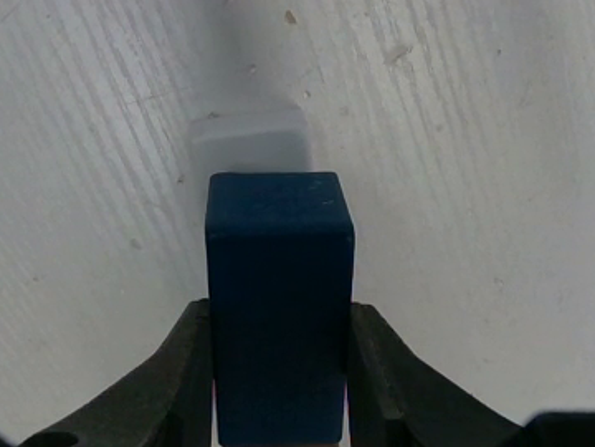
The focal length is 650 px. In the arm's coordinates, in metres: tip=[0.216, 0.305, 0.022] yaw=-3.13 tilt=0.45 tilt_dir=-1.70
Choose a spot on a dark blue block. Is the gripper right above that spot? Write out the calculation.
Dark blue block: at (278, 227)
Going straight down, the gripper lands at: (288, 300)
Error right in the image ≈ -0.003 m
Error up in the image ≈ 0.024 m
Image right, in the arm's axes = (cos(yaw), sin(yaw)) = (cos(-3.13), sin(-3.13)) = (-1.000, -0.012)
Image up, in the arm's axes = (-sin(yaw), cos(yaw)) = (0.012, -1.000)
Move = error right * image right + error up * image up = -0.003 * (-1.000, -0.012) + 0.024 * (0.012, -1.000) = (0.003, -0.024) m
Goal = tip + move = (0.216, 0.305) + (0.003, -0.024) = (0.219, 0.281) m
Distance to move = sqrt(0.003^2 + (-0.024)^2) = 0.024 m
Lined up (within 0.02 m)? 0.024 >= 0.02, so no
